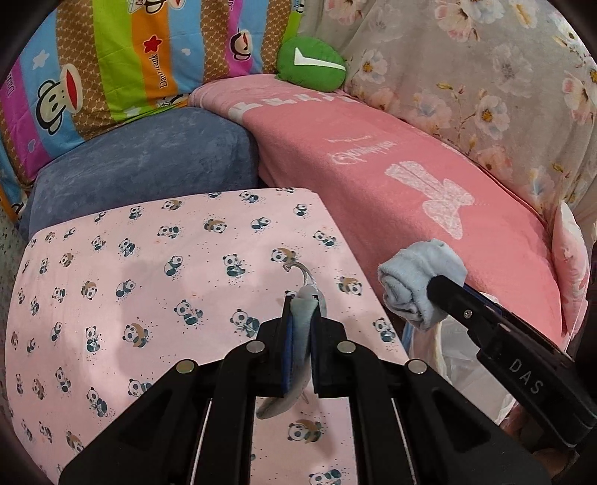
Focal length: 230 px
distance camera point x=423, y=70
(in centimeters) Return JSON.
=> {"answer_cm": 64.3}
Okay, point x=176, y=361 versus point x=147, y=172: which one's closer to the camera? Return JSON.
=> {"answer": "point x=176, y=361"}
Which sits closer to the camera, point x=311, y=75 or point x=274, y=232, in this frame? Return JSON.
=> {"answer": "point x=274, y=232"}
distance point x=349, y=238 and point x=147, y=172
(in centimeters) Return JSON.
=> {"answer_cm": 50.4}
Need to know the nearer one: point x=399, y=59 or point x=349, y=238. Return JSON.
=> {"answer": "point x=349, y=238"}
